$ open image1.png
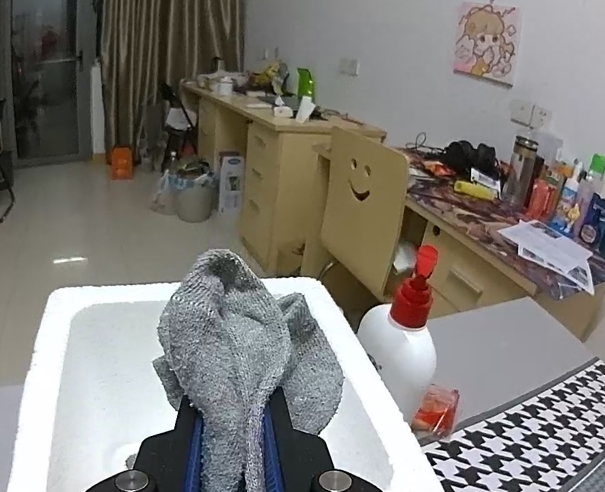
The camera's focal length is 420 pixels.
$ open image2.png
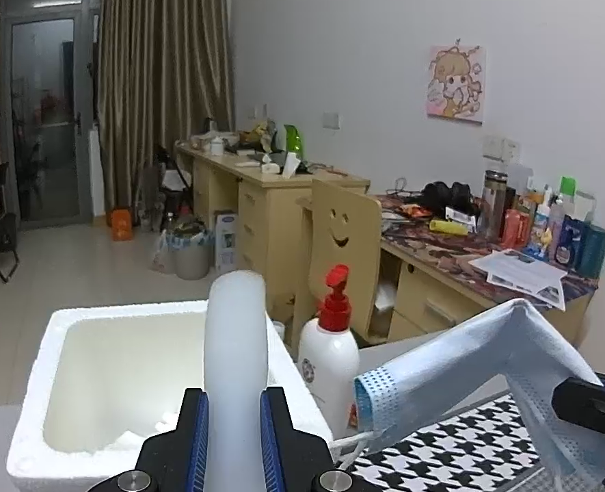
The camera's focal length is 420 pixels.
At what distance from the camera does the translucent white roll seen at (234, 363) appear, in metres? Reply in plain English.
The range from the camera to the translucent white roll seen at (234, 363) is 0.13 m.
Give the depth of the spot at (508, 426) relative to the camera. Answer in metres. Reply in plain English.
The spot at (508, 426) appears at a camera distance of 0.45 m.
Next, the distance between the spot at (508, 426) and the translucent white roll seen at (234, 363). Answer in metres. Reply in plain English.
The segment joining the spot at (508, 426) and the translucent white roll seen at (234, 363) has a length of 0.46 m.
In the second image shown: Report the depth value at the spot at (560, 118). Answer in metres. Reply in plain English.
Judging by eye, the spot at (560, 118) is 1.14 m from the camera.
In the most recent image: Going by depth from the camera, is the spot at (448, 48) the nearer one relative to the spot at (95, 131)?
yes
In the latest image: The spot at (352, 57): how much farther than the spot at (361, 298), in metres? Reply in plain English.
The depth gap between the spot at (361, 298) and the farther spot at (352, 57) is 0.84 m.
